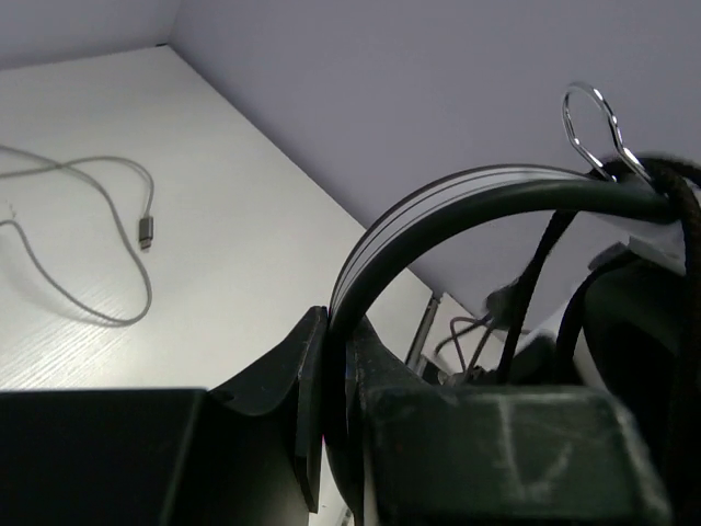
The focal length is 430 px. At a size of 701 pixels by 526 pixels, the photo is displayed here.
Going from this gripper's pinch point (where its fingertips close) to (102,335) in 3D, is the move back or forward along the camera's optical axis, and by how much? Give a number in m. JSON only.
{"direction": "forward", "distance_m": 0.307}

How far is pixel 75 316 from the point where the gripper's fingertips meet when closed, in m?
0.42

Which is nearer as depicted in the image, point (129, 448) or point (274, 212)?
point (129, 448)

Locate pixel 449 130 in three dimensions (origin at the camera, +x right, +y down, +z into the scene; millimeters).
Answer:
(161, -232, 718)

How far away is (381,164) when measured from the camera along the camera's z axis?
79.2 centimetres

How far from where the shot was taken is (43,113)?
1.838 ft

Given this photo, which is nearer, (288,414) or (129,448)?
(129,448)

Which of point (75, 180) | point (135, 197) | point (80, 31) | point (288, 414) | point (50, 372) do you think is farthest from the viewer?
point (80, 31)

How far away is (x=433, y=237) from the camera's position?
0.332 feet

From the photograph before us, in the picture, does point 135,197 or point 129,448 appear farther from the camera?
point 135,197

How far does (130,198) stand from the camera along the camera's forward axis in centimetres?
57.0

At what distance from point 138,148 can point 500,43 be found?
0.55 m

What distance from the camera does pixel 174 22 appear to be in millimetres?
784

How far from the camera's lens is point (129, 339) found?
471 millimetres

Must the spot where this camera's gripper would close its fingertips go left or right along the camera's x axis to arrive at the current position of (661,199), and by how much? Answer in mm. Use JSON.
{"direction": "right", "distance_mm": 80}

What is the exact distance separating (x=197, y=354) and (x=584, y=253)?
61.5cm

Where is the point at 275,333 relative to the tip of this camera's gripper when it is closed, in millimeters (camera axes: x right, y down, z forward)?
(-102, 72, 440)

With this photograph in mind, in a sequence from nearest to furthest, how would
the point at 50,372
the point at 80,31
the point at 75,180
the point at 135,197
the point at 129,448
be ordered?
1. the point at 129,448
2. the point at 50,372
3. the point at 75,180
4. the point at 135,197
5. the point at 80,31

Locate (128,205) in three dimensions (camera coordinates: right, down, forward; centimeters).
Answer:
(-29.7, -8.4, 56.2)

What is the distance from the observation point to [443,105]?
0.70m

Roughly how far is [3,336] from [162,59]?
57.3cm

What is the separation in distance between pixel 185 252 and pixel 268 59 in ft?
1.33

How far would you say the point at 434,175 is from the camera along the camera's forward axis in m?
0.77

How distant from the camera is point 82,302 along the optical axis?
46.2 cm

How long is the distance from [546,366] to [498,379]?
0.04 metres

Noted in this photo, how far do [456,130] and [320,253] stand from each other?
0.31 metres

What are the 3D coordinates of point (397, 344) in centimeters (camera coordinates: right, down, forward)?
(7.2, 12.6, 71.6)
